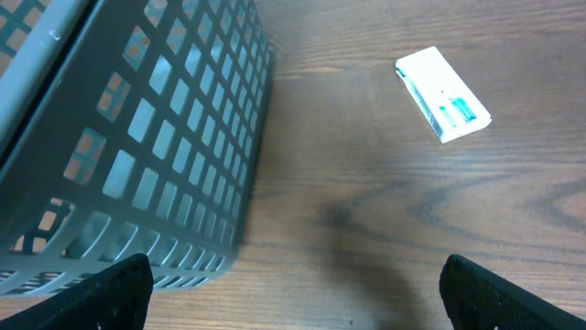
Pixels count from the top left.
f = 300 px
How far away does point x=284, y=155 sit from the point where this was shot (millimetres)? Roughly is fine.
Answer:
387 millimetres
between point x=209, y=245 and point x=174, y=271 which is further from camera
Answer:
Point x=209, y=245
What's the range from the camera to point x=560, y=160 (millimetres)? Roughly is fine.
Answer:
296 millimetres
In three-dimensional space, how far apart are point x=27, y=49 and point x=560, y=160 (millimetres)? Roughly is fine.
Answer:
417 millimetres
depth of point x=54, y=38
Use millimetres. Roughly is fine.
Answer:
121 millimetres
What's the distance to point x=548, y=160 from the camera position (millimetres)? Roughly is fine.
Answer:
300 millimetres
